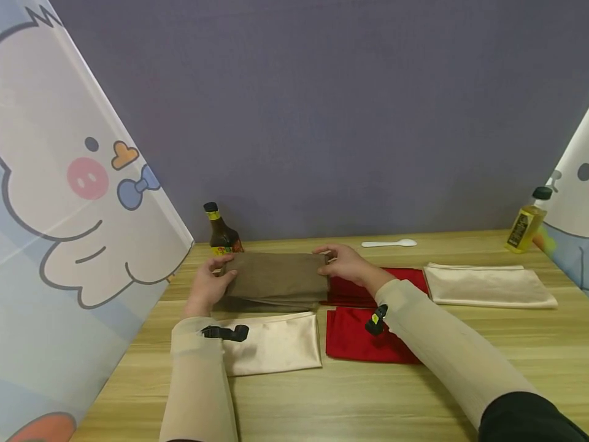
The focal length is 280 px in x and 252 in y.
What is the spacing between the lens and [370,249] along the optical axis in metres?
0.76

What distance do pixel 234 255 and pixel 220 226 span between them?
0.12 metres

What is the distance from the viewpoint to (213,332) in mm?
506

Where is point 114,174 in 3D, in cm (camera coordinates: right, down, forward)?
(-37.3, -10.7, 61.4)

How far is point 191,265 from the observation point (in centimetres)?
83.5

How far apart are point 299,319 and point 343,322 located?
0.316ft

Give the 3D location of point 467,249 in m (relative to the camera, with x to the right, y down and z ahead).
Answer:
(0.472, 0.086, 0.714)

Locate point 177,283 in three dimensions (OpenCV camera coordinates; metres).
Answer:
(-0.312, 0.186, 0.774)

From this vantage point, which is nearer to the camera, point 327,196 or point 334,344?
point 334,344

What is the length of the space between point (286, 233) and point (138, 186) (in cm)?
42.3

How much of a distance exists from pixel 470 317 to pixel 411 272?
0.16 meters

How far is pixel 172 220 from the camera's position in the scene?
0.81 metres

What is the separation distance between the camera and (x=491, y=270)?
62.8cm

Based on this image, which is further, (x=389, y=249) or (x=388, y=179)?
(x=388, y=179)

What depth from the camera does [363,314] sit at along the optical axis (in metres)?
0.58

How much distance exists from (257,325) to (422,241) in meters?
0.52

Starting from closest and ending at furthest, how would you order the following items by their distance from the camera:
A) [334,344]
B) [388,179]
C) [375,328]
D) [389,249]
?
[375,328] → [334,344] → [389,249] → [388,179]

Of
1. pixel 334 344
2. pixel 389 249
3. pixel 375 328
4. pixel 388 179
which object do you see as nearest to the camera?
pixel 375 328

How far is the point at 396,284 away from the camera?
483 mm

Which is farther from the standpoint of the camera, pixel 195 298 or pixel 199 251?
pixel 199 251

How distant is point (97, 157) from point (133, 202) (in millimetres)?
125

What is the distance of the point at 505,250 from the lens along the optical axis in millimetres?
691

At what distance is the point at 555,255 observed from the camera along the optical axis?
634 mm
